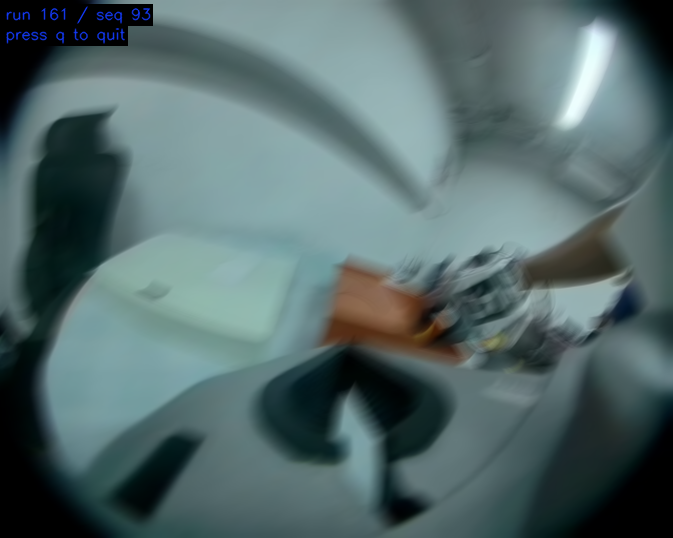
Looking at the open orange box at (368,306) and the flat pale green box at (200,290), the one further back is the open orange box.
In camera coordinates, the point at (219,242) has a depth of 30.7 centimetres.
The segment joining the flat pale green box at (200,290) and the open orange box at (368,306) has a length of 23.7 centimetres.
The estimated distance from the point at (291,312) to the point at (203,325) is 16.1 centimetres.
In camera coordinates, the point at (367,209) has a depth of 129.1 centimetres.
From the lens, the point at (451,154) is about 178.8 centimetres away.
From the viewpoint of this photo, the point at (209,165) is 47.5 centimetres away.
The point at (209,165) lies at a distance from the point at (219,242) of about 47.4 centimetres.
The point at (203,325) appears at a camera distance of 13.1 centimetres.
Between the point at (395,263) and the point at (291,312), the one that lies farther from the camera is the point at (395,263).
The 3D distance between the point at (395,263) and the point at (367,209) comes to 115.9 centimetres.
